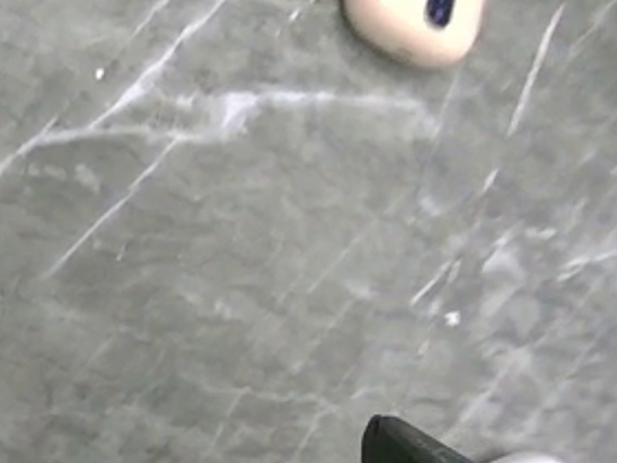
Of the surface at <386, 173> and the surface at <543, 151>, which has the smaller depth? The surface at <386, 173>
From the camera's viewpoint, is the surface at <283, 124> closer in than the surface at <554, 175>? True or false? True
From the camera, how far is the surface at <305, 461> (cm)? Roughly 28.6 centimetres
